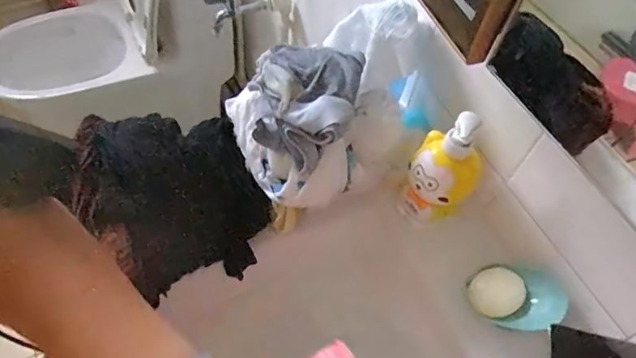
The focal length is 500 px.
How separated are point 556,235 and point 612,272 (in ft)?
0.21

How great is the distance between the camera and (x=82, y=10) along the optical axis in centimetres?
133.1

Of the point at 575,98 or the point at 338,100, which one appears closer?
the point at 338,100

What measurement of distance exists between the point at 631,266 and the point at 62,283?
518 millimetres

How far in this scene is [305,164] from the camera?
1.843ft

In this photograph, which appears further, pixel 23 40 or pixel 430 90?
pixel 23 40

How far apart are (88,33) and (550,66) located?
1.18 metres

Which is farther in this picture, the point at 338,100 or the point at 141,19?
the point at 141,19

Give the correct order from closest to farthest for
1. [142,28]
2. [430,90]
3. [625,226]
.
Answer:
[625,226], [430,90], [142,28]

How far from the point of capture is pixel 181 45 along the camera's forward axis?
1.28 m

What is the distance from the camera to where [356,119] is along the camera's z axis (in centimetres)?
60.3

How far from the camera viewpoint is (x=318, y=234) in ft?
2.19

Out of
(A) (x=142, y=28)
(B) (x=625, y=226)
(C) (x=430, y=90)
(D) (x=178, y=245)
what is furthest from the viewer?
(A) (x=142, y=28)

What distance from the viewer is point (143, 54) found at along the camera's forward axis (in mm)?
1288

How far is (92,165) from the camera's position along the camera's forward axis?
1.850 feet

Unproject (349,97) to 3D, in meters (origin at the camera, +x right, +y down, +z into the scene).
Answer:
(0.034, -0.089, 0.547)

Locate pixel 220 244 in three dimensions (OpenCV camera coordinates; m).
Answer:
(-0.130, 0.087, 0.661)

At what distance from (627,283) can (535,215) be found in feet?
0.36

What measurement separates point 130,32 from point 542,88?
1072mm

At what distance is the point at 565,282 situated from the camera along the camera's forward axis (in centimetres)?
56.1

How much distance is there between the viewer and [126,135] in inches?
22.78

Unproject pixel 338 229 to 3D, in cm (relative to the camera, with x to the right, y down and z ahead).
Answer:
(2.6, 6.8, 67.0)

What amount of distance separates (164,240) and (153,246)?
0.050 ft
